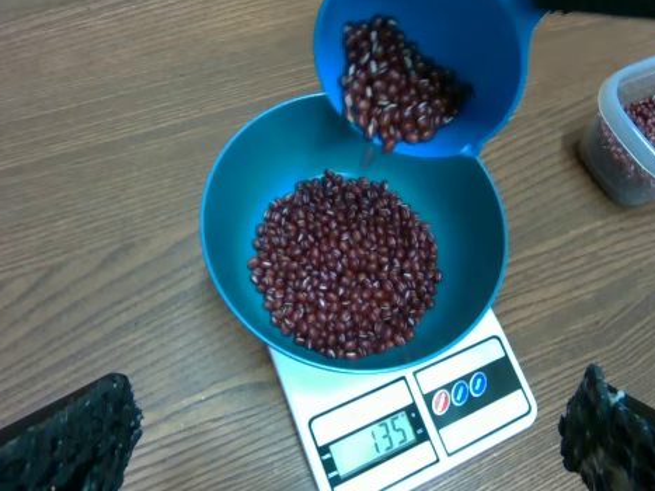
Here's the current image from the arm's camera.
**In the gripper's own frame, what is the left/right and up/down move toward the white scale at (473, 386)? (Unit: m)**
Move the gripper 0.075 meters right and 0.147 meters down.

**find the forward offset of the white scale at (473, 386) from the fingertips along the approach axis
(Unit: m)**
0.156 meters or so.

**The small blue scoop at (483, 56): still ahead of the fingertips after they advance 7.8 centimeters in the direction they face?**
Yes

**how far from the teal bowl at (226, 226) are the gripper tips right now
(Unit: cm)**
roughly 18.9 centimeters

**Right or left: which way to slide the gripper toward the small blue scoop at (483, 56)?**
It's right for the small blue scoop at (483, 56).

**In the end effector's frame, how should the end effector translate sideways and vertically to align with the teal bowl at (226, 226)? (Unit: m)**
Aligning the claw with the teal bowl at (226, 226) in the tool frame takes 0.077 meters left and 0.037 meters down.

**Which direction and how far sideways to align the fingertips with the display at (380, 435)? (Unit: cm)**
1.3 centimeters right, approximately.

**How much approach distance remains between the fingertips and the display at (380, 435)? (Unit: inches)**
5.0 inches ahead.

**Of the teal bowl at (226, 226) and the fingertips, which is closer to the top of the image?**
The teal bowl at (226, 226) is nearer the top of the image than the fingertips.

